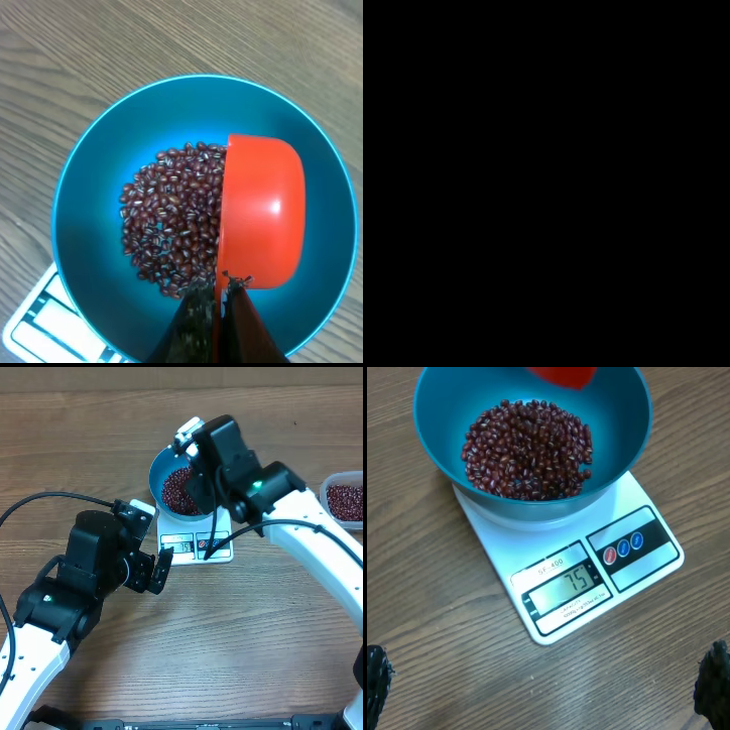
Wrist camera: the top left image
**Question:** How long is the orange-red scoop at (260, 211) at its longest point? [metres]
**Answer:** 0.057 m

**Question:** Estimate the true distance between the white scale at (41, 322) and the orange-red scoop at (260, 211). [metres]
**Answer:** 0.200 m

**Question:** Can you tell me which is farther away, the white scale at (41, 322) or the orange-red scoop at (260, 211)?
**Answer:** The white scale

